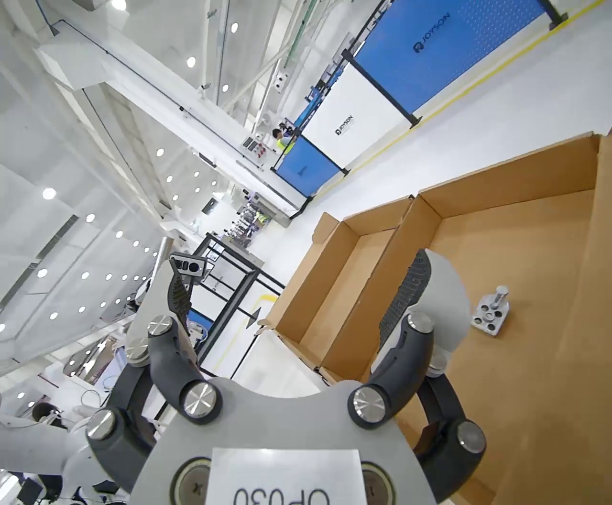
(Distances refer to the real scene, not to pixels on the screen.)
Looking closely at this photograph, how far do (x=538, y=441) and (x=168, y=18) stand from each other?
4.502m

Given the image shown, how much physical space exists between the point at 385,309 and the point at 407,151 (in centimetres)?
236.5

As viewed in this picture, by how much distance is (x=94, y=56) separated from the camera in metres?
2.152

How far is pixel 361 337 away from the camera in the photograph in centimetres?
33.6

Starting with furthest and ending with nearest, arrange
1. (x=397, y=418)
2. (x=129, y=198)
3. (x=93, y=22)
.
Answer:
1. (x=129, y=198)
2. (x=93, y=22)
3. (x=397, y=418)

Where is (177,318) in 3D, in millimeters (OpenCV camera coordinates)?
(-49, 31, 84)

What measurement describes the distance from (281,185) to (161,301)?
11.516 ft

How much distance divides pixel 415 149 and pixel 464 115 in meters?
0.466

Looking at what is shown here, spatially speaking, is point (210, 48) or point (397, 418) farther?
point (210, 48)

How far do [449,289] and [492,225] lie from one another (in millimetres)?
303

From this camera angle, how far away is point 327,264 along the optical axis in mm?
572

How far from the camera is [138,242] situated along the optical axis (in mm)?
4949

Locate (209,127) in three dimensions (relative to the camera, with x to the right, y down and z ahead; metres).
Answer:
(-1.253, -1.375, 2.894)

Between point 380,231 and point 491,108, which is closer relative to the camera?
point 380,231

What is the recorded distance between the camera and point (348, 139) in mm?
2910

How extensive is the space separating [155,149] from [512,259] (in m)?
5.035

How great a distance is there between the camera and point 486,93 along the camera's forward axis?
5.679 feet

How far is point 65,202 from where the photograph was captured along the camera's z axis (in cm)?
311.8

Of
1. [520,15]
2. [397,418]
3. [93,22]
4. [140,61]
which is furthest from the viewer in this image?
[140,61]

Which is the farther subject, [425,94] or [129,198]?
[129,198]

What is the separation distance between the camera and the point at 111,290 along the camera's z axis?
466.6cm

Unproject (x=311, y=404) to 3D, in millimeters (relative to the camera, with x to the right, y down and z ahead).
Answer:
(1, 46, 60)

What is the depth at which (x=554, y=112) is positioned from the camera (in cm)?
108.5
